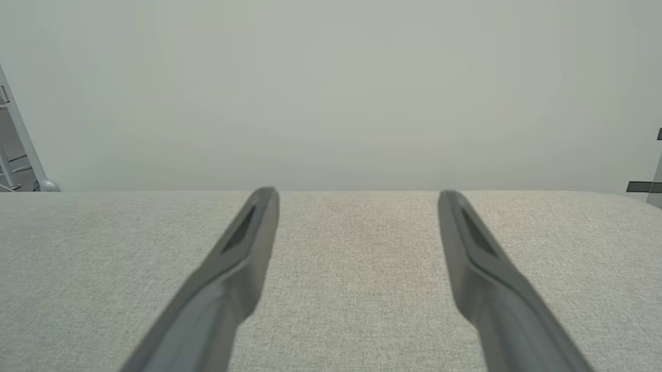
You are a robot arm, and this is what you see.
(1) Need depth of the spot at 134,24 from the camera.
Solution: The depth is 0.660m.
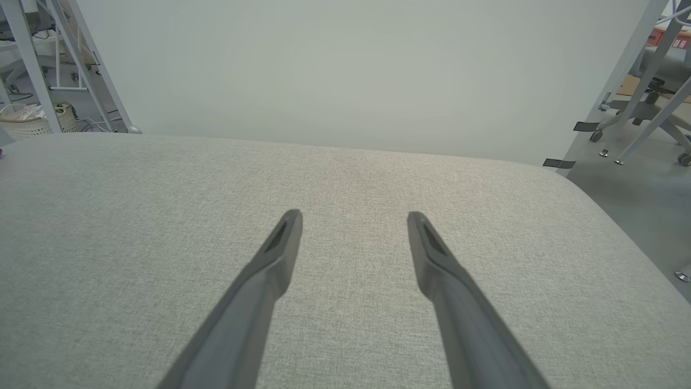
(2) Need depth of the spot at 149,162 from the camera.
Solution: The depth is 0.394m.
